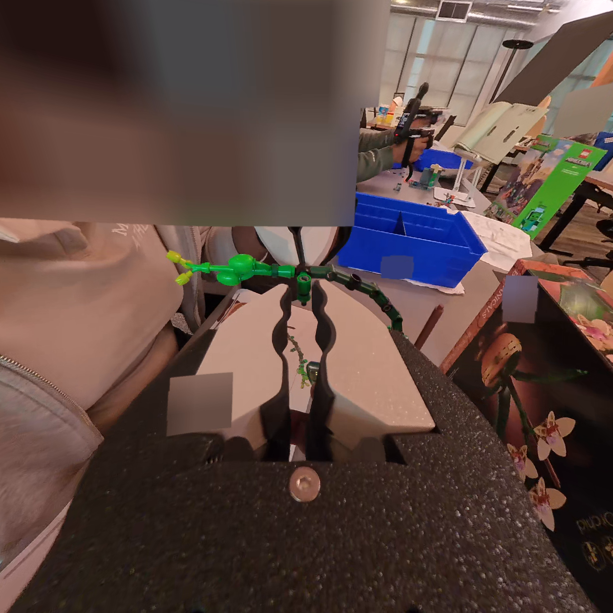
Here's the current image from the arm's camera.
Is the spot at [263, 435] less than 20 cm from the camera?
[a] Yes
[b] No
[a]
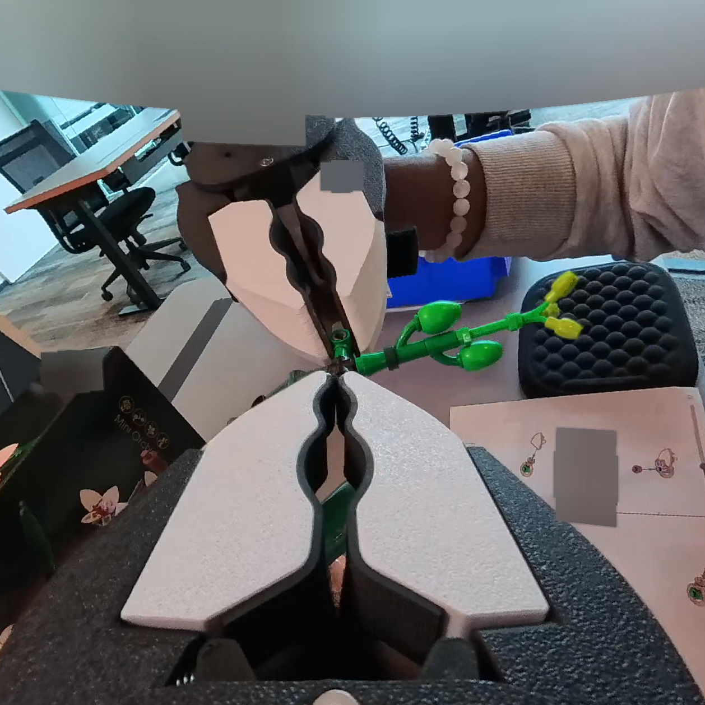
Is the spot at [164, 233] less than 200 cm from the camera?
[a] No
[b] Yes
[a]
